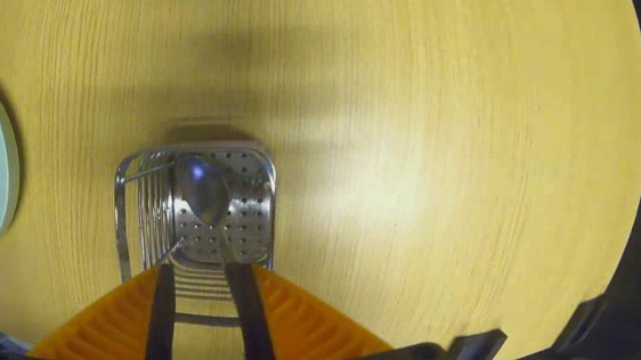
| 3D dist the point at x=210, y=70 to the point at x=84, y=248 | 7.8 inches. |
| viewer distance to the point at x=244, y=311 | 4.5 inches. |
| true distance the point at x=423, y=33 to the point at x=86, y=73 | 10.4 inches. |
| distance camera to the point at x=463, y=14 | 10.0 inches. |
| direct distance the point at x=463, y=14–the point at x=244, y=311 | 10.9 inches. |
